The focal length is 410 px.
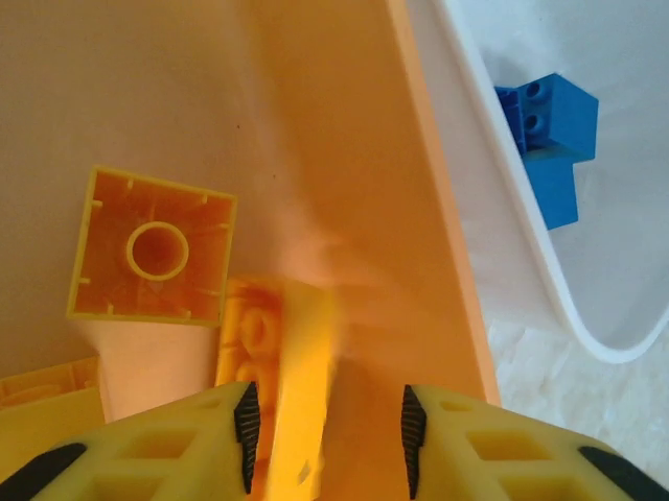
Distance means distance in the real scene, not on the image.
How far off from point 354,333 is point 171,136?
93 mm

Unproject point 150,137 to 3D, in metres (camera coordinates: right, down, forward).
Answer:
(-0.056, -0.037, 0.129)

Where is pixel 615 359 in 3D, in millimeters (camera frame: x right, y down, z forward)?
(108, 40, 153)

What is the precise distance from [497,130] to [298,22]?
6.7 cm

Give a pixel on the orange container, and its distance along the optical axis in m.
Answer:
(439, 231), 0.110 m

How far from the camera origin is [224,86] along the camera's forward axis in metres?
0.140

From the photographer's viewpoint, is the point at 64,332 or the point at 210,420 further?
the point at 64,332

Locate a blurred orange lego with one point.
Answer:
(298, 387)

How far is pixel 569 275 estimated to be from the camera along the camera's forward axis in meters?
0.208

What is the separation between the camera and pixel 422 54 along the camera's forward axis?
0.118 metres

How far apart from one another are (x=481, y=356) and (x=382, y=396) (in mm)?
48

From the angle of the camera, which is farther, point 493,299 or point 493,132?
point 493,299

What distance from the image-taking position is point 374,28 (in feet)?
0.338

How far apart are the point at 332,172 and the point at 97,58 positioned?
0.257 ft

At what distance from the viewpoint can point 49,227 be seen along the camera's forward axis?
0.115 metres

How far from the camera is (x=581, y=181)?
0.245 metres

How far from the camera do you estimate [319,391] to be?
12.0cm

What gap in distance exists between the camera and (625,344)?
16.1 centimetres

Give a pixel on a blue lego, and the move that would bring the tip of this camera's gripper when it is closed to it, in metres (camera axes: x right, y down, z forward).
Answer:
(549, 125), offset (0.100, -0.093, 0.092)

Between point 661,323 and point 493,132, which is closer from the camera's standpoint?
point 493,132
